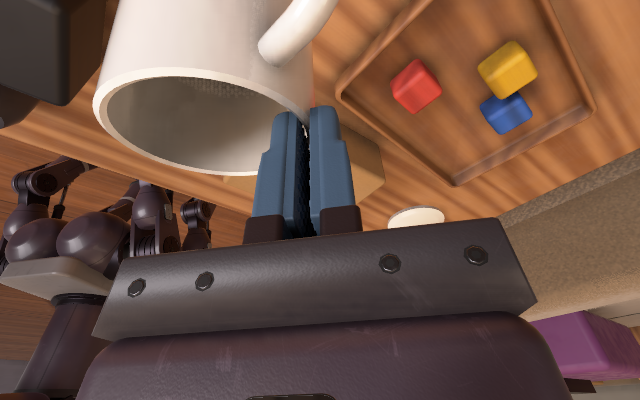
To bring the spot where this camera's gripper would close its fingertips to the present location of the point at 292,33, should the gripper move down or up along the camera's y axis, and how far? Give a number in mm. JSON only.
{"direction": "up", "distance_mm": 24}

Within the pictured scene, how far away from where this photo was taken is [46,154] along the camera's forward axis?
1.147 meters

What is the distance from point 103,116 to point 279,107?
3.33 inches

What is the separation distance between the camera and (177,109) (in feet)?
0.505

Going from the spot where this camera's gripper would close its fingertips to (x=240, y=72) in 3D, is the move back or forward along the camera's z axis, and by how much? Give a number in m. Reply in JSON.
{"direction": "back", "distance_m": 0.040}

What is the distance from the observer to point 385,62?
0.423 metres

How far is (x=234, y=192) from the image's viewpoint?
2.192ft

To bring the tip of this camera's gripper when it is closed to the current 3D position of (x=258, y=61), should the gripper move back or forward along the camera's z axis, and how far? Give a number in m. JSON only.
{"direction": "back", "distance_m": 0.035}

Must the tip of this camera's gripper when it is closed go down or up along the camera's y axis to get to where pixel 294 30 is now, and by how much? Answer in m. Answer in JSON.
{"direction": "up", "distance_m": 0.024}

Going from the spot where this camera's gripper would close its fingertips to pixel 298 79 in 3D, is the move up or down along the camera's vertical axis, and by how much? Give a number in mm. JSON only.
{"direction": "up", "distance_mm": 20}

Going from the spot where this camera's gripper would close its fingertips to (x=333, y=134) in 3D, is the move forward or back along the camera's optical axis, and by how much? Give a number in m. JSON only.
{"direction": "back", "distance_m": 0.028}

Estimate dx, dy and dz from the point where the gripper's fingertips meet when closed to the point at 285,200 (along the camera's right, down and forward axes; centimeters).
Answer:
(-0.7, 2.5, -4.1)

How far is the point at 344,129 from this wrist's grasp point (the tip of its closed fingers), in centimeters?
39.3

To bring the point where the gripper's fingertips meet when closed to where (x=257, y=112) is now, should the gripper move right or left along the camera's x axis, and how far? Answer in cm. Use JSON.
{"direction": "left", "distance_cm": 3.4}

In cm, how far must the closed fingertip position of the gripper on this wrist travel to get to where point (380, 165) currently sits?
40.4

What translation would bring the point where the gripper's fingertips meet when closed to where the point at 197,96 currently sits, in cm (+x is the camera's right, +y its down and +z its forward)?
(-6.7, -3.4, 3.5)

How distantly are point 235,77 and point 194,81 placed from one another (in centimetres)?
9.5

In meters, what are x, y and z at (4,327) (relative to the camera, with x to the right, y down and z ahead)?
(-3.476, 1.405, 3.167)

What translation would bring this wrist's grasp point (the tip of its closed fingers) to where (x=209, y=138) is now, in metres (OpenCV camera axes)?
(-0.059, -0.009, 0.034)

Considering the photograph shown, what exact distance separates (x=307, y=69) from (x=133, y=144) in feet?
0.275
